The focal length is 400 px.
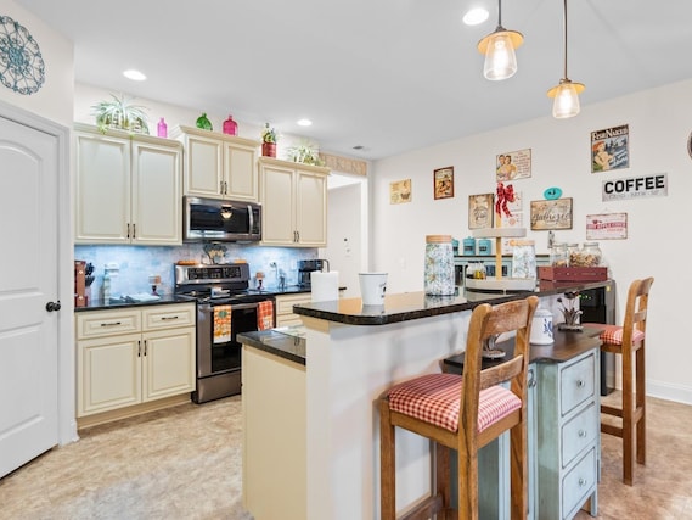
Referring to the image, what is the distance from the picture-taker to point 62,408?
9.08 ft

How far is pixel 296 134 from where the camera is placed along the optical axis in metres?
4.86

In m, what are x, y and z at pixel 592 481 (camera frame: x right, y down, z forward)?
(1.18, 1.06, 1.85)

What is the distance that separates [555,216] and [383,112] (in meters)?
2.10

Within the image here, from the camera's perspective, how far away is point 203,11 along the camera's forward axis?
2.45 m

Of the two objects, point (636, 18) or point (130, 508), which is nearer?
point (130, 508)

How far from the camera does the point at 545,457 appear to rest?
162 cm

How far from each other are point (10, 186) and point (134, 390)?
167 cm

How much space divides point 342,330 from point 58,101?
2.69 metres

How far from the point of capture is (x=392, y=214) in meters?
5.83

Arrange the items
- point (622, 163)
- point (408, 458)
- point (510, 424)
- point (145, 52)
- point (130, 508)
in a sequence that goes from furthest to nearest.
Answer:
point (622, 163) > point (145, 52) > point (130, 508) > point (408, 458) > point (510, 424)

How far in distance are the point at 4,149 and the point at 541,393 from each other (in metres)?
3.13

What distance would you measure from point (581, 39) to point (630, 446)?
2605 mm

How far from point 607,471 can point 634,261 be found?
211 centimetres

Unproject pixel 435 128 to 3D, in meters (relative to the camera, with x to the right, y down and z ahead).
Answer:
(1.06, -1.54, 4.61)

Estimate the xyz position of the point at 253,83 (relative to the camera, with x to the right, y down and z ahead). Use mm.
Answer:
(-787, -1512, 3441)

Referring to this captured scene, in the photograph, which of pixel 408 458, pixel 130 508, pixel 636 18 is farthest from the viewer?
pixel 636 18

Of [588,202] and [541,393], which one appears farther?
[588,202]

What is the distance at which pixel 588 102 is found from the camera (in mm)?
3770

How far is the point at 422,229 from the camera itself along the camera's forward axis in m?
5.44

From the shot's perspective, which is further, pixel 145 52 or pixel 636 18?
pixel 145 52

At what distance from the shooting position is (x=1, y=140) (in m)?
2.37

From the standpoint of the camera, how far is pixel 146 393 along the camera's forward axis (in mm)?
3246
